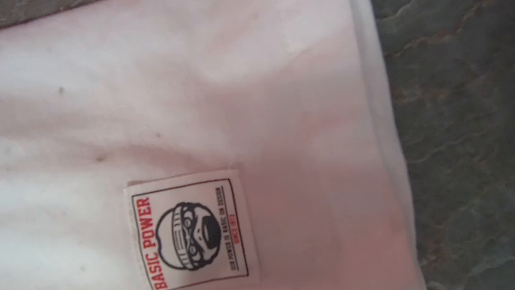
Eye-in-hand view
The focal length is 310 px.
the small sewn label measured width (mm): 42
